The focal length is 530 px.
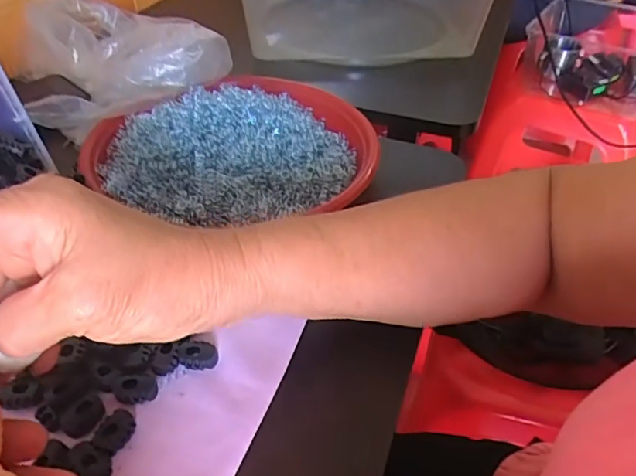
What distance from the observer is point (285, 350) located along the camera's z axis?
30.6 centimetres

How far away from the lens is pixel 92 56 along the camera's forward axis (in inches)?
20.93

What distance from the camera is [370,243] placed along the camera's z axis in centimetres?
27.0

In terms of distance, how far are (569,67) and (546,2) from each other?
0.216m

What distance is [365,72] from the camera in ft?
2.014

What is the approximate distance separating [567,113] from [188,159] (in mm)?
1085

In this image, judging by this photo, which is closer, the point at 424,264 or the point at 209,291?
the point at 209,291

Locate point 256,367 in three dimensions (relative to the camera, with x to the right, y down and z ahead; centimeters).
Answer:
(-3.5, 7.4, 30.2)

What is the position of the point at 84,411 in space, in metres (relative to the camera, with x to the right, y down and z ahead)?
(-0.121, 0.090, 0.275)

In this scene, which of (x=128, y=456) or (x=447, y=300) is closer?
(x=128, y=456)

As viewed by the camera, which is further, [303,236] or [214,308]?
[303,236]

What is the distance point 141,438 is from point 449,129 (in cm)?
40.3

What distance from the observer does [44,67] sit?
562mm

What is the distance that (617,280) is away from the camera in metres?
0.276

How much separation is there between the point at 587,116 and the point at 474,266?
1082mm

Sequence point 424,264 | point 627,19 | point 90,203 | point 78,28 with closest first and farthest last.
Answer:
point 90,203 → point 424,264 → point 78,28 → point 627,19

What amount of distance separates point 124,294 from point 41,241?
0.035 meters

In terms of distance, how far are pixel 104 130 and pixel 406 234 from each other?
0.285 metres

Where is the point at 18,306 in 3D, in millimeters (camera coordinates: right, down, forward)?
(-112, 26, 199)

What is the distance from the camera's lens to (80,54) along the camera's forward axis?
0.529 meters

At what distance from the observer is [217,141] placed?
0.403m

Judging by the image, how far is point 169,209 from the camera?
14.99 inches

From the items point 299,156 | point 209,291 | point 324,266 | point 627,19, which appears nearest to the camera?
point 209,291
